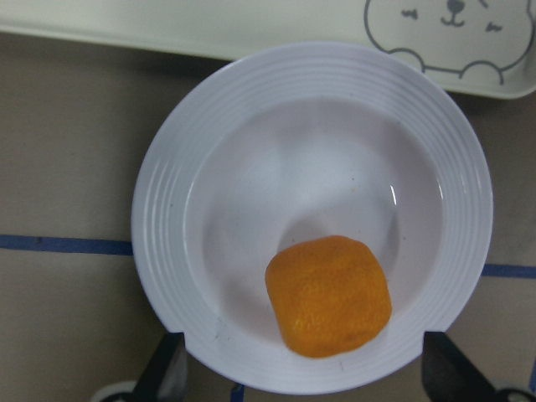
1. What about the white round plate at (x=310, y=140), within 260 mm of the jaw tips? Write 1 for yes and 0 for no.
1
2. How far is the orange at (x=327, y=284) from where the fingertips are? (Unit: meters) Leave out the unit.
0.075
